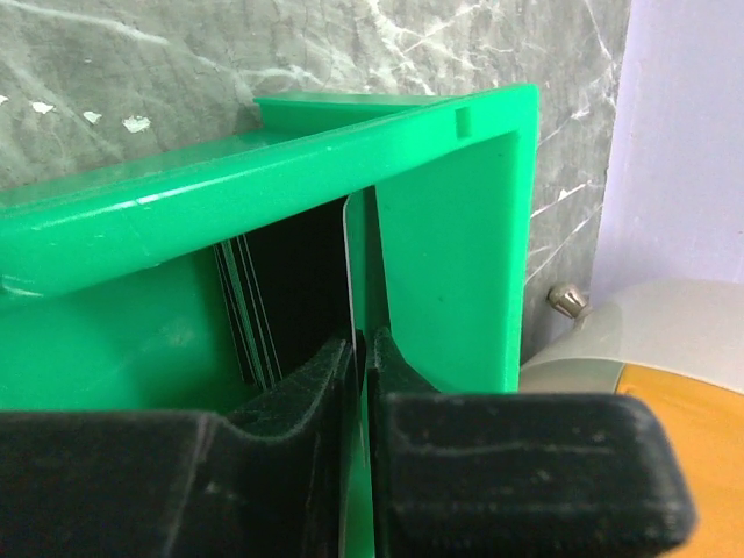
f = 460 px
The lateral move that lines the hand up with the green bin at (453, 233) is 0.03 m right.
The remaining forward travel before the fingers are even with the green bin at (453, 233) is 0.02 m.
